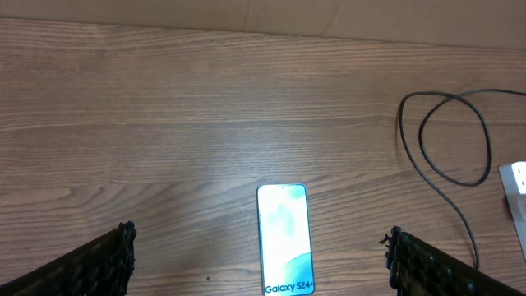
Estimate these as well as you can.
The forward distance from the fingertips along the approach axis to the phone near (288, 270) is 7.6 in.
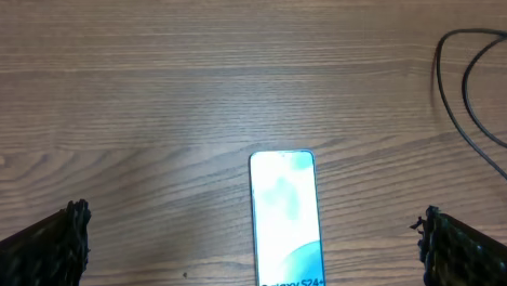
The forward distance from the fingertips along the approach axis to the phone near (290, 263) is 7.6 in.
